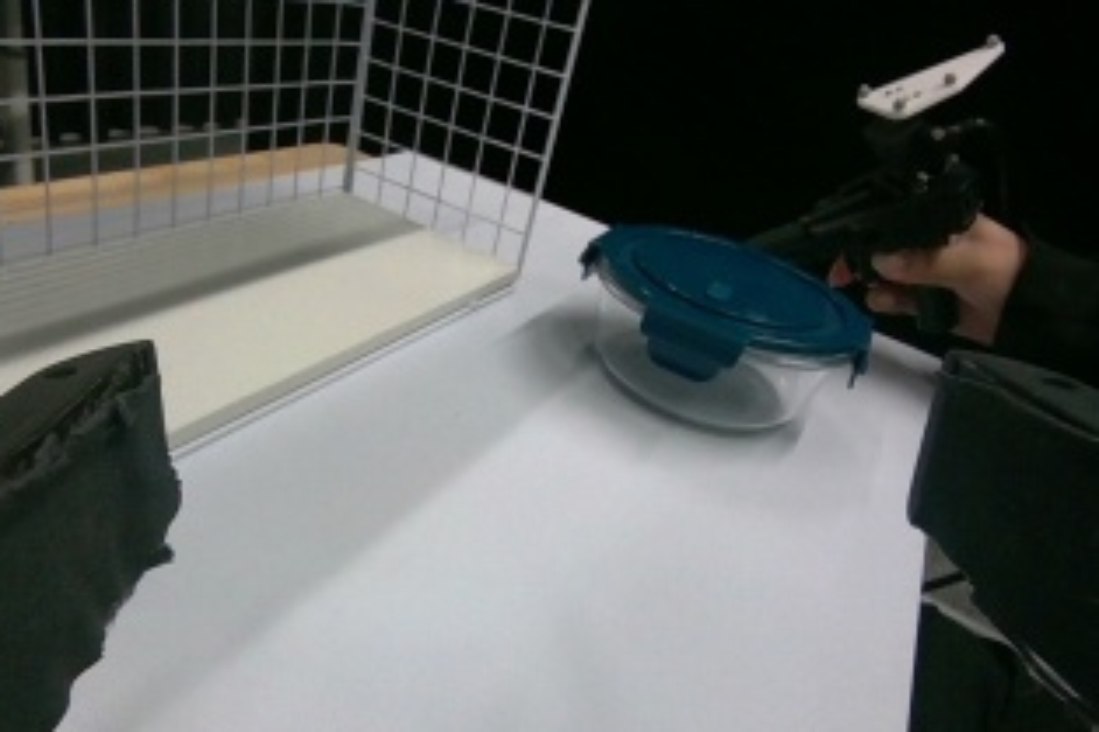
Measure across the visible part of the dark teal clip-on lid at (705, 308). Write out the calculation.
True size ≈ 13.9 cm
Edge pixels: (611, 289), (868, 341)
Size in pixels = √((868 - 611)² + (341 - 289)²) = 262 px
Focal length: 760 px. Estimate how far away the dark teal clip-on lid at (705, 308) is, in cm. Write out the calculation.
Distance from the camera = focal length × true size / size in pixels = 760 × 13.9 / 262 = 40.3 cm
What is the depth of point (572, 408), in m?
0.40
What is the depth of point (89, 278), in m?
0.38
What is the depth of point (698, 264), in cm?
45.0
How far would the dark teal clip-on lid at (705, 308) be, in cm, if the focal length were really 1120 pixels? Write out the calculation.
Distance from the camera = focal length × true size / size in pixels = 1120 × 13.9 / 262 = 59.4 cm
